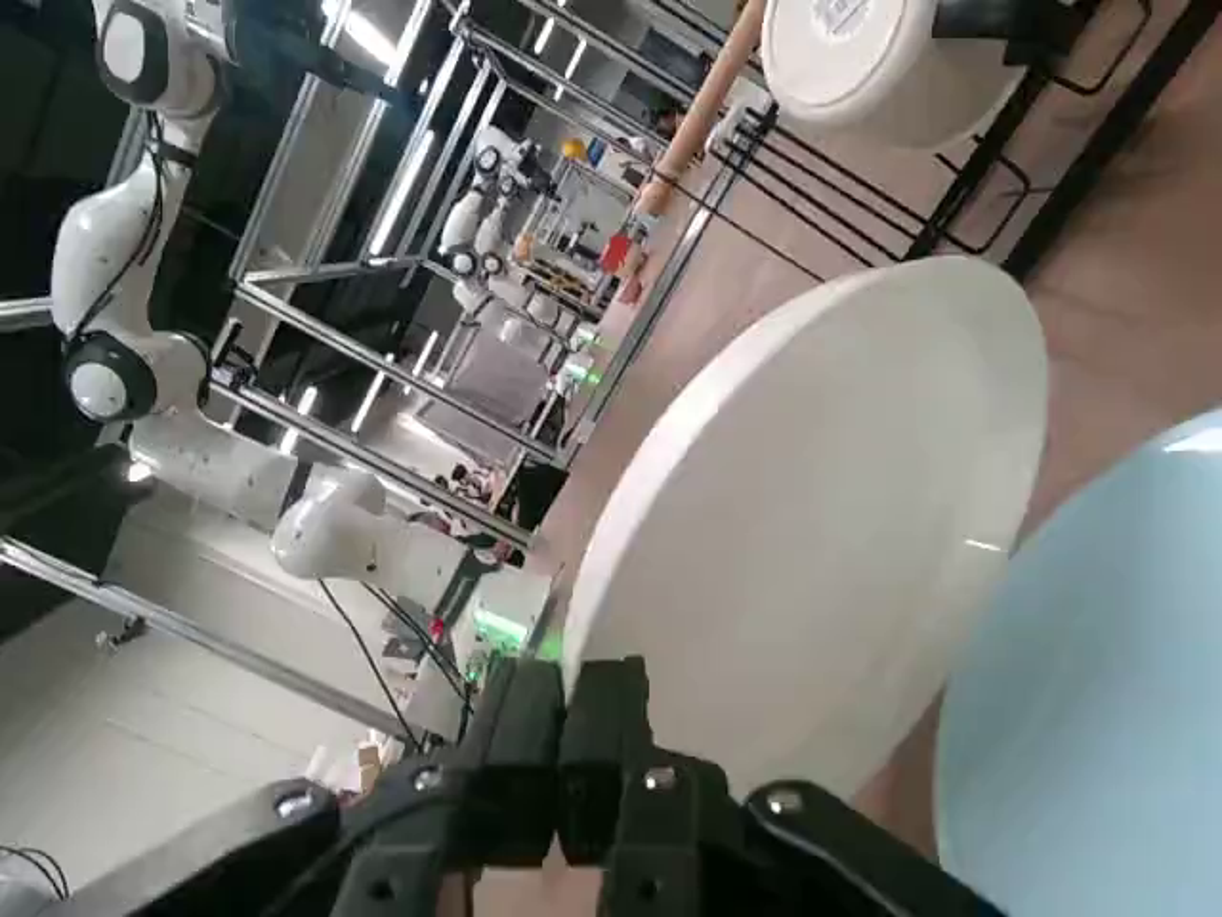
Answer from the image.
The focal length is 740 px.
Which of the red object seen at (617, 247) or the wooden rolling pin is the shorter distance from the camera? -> The wooden rolling pin is closer.
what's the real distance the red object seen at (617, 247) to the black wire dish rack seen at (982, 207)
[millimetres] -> approx 3096 millimeters
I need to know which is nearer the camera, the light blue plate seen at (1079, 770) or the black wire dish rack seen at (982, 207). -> The closer one is the light blue plate.
